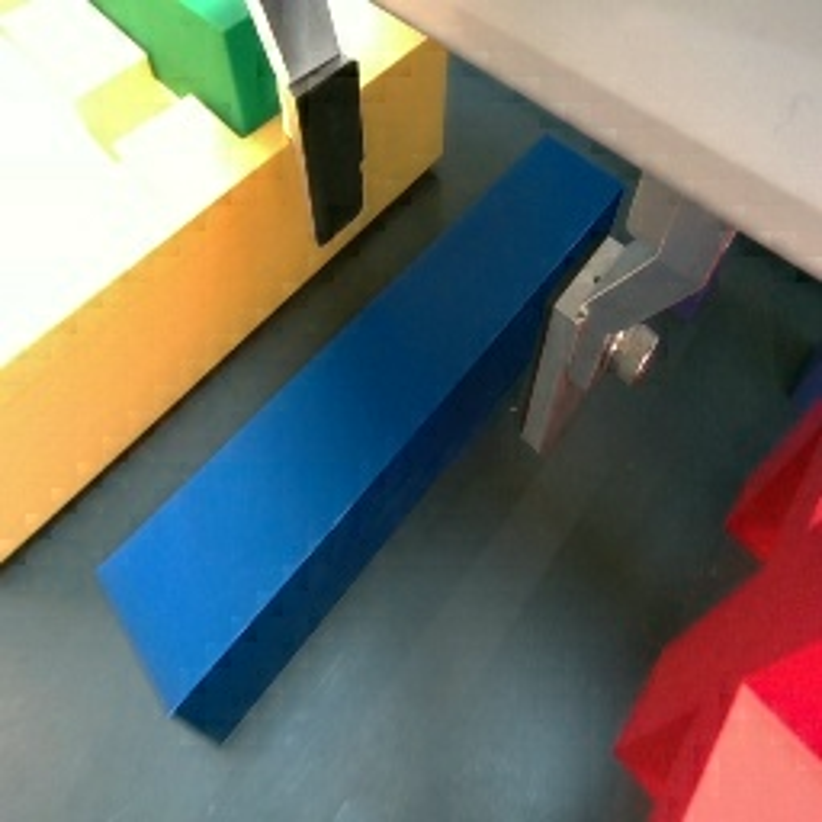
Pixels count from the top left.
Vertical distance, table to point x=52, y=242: 5.3 centimeters
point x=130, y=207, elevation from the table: 5.3 centimeters
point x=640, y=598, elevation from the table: 0.0 centimeters
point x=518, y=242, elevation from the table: 3.7 centimeters
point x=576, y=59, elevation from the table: 12.6 centimeters
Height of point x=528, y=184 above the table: 3.7 centimeters
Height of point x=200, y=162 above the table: 5.3 centimeters
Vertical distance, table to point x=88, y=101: 5.1 centimeters
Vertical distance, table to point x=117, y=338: 3.8 centimeters
